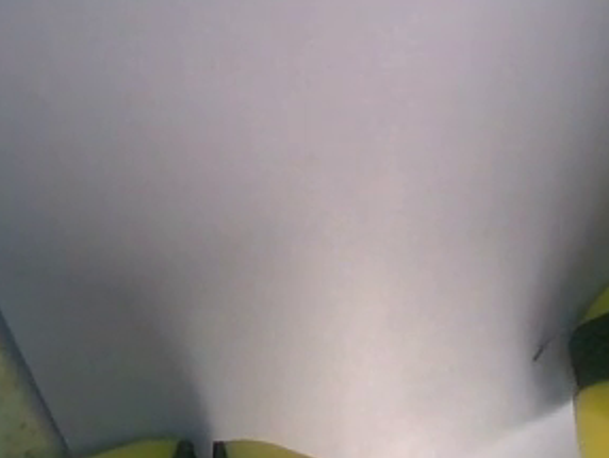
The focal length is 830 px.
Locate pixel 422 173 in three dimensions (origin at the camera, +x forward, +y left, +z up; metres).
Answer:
(0.102, -0.014, 0.007)

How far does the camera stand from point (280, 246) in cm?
9.4

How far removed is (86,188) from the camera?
80mm

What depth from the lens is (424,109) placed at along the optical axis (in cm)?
10.1

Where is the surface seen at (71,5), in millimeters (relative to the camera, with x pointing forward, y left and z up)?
(76, 22, 21)

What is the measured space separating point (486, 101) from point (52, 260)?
0.186 feet

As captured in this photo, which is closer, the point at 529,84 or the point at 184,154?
the point at 184,154

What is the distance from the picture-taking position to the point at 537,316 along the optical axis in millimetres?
118

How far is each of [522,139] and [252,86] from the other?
4.0 cm

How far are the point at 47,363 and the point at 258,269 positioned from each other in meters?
0.025

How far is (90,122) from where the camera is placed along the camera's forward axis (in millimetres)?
79

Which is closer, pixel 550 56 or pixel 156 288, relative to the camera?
pixel 156 288

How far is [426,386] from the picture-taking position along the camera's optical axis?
0.110 meters

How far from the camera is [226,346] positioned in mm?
92

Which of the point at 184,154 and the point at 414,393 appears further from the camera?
the point at 414,393

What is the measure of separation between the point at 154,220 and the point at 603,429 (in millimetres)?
62

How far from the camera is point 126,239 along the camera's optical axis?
0.275 feet

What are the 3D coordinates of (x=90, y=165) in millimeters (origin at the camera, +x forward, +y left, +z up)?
(80, 21, 6)

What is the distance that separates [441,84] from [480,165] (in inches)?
0.48

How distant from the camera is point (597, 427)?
11.0 cm

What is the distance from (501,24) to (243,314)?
4.8 centimetres
